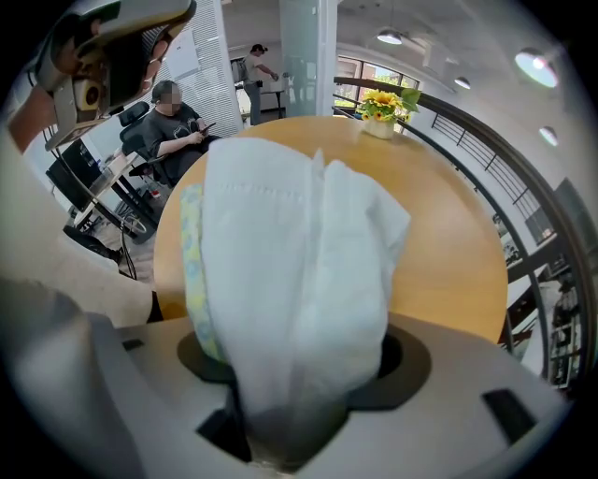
1. If I'm looking through this camera, how far away is the point at column 421, row 228?
1) 3.9 in
2) 8.1 in
2)
2. Which is nearer in depth, the point at column 416, row 243 or the point at column 210, row 123?
1) the point at column 210, row 123
2) the point at column 416, row 243
2)
3. What's the depth to the point at column 344, row 140?
1) 14.9 in
2) 6.9 in
3) 32.2 in
4) 69.5 in
1)
4. Report the depth value at the point at column 413, row 288.
1) 3.2 in
2) 6.0 in
3) 11.1 in
2)
5. how far away is the point at column 391, row 127 from the camera in this shot
1) 24.8 in
2) 14.7 in
2)
6. How far from the camera would you say the point at column 182, row 157 is?
1) 66.2 in
2) 32.6 in
2)
